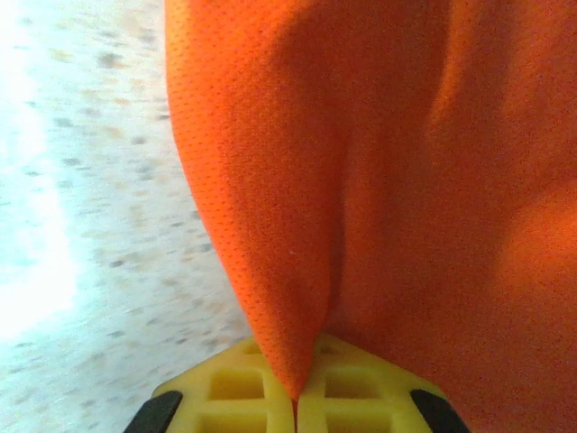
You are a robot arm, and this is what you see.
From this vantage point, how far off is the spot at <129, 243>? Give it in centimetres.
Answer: Around 10.0 centimetres.
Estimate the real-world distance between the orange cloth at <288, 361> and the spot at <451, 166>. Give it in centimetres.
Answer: Approximately 7.6 centimetres.
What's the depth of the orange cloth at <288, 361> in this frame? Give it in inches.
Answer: It's roughly 2.9 inches from the lens.
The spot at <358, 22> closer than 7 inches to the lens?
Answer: yes
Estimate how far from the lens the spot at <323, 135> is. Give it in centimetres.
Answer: The spot at <323, 135> sits about 8.2 centimetres away.
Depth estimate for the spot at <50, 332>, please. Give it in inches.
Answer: 4.0 inches or so.
